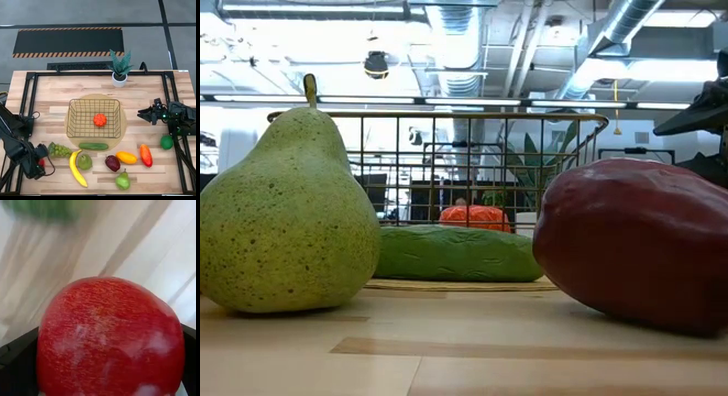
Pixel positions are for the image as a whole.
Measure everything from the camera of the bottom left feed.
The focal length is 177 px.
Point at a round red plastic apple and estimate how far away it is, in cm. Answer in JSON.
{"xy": [110, 336], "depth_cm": 6.8}
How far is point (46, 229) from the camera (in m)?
0.144
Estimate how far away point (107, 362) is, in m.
0.067
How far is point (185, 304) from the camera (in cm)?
19.5
